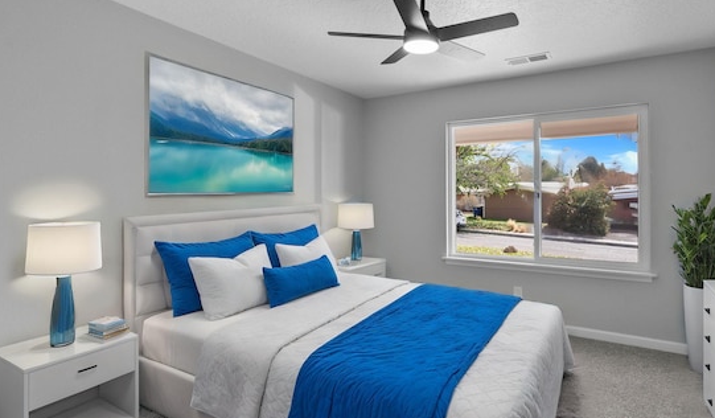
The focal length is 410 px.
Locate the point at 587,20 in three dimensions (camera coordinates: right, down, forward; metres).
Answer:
(1.58, -1.29, 2.79)

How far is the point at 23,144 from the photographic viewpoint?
230 cm

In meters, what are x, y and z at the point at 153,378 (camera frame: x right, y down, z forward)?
(-1.21, 1.01, 2.45)

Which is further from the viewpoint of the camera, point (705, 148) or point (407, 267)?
point (407, 267)

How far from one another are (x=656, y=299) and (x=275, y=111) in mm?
3759

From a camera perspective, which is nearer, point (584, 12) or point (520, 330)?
point (520, 330)

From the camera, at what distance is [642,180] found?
3532mm

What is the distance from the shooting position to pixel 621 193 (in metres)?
3.70

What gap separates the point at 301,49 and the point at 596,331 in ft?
12.0

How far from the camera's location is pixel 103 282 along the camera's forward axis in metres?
2.64

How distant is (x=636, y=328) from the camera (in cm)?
353

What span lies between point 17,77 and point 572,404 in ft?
12.3

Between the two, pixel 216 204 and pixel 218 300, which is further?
pixel 216 204

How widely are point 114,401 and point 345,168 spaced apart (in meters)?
3.11

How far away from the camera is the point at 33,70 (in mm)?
2345

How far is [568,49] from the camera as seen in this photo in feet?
10.9

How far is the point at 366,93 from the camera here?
15.8 ft

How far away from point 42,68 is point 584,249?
4424 mm

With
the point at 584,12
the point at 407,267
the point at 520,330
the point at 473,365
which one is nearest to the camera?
the point at 473,365

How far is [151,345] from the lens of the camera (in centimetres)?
254

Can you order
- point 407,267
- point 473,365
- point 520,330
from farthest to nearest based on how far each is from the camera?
point 407,267
point 520,330
point 473,365

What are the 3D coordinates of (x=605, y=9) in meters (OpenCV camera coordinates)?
(1.62, -1.29, 2.63)

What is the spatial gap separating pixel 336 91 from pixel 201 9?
2.03 meters
